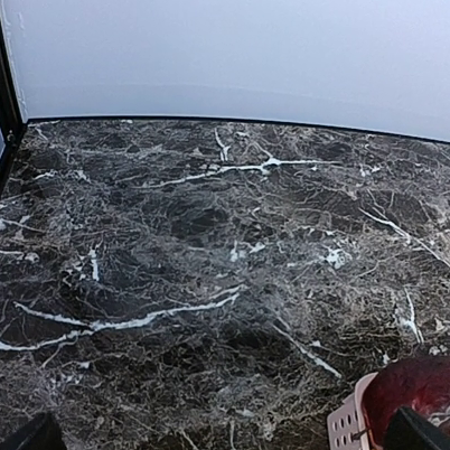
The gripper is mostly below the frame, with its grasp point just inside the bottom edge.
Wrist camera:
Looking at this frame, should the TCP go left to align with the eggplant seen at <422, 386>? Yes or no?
No

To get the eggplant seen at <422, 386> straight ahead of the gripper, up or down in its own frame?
Down

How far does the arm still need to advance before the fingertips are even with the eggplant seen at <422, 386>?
8.5 cm

